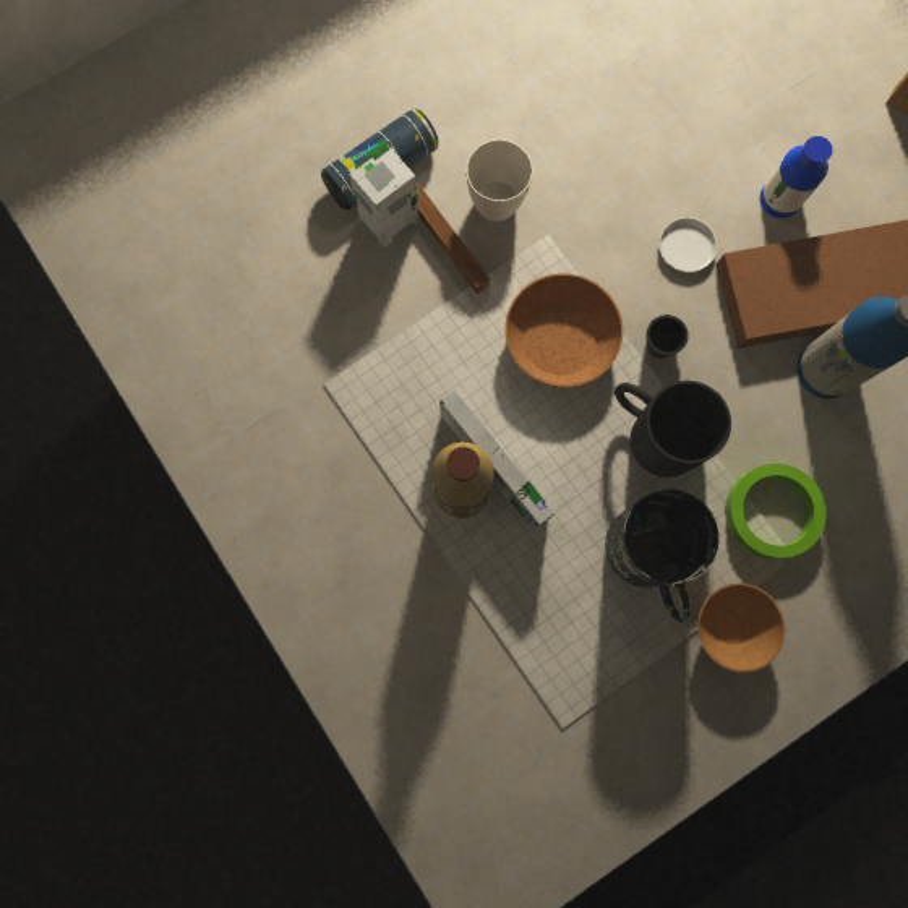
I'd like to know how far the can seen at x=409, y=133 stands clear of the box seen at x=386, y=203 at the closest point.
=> 0.007 m.
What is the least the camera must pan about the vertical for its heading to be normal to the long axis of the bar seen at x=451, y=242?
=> 55 deg.
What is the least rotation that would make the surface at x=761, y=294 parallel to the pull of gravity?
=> 90 deg.
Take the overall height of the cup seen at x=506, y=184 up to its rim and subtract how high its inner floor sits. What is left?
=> 0.074 m.
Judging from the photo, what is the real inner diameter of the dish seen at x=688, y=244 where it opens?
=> 0.064 m.
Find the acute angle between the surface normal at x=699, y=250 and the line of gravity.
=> 0 deg.
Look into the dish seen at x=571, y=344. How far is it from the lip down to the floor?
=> 0.034 m.
